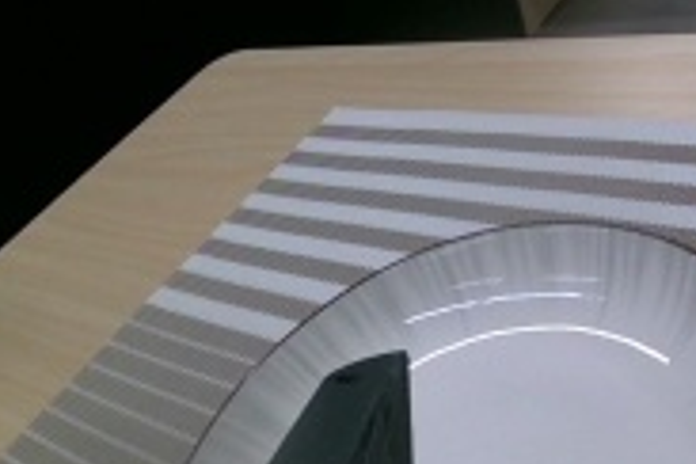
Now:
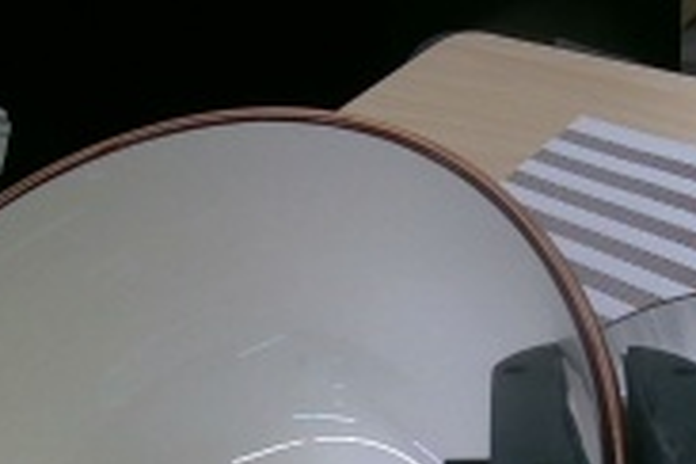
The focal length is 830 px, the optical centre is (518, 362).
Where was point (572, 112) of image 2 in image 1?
[327, 106]
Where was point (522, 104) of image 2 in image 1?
[280, 110]
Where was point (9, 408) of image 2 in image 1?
out of view
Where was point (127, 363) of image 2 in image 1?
out of view
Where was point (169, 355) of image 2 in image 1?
out of view
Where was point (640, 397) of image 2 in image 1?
on the gripper
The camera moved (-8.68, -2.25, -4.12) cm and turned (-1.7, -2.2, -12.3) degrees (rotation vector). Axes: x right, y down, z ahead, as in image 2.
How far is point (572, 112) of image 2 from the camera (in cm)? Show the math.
Same point in image 1: (327, 106)
Lens distortion: small
With the camera's turn undone = (327, 106) rotated by (1.7, 2.2, 12.3) degrees = (420, 49)
Parallax in x = 420 - 572 = -152 px
Pixels from centre = 420 - 518 = -98 px
Depth = (focal length * move right - pixels from centre * move ahead) / parallax = (830 * (-8.68) - (-98) * (-4.12)) / (-152) = (-7204.4 - 403.76) / (-152) = -7608.16 / (-152) = 50.1 cm
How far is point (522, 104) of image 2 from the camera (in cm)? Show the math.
Same point in image 1: (280, 110)
Lens distortion: small
With the camera's turn undone = (280, 110) rotated by (1.7, 2.2, 12.3) degrees = (373, 44)
Parallax in x = 373 - 522 = -149 px
Pixels from centre = 373 - 518 = -145 px
Depth = (focal length * move right - pixels from centre * move ahead) / parallax = (830 * (-8.68) - (-145) * (-4.12)) / (-149) = (-7204.4 - 597.4) / (-149) = -7801.8 / (-149) = 52.4 cm
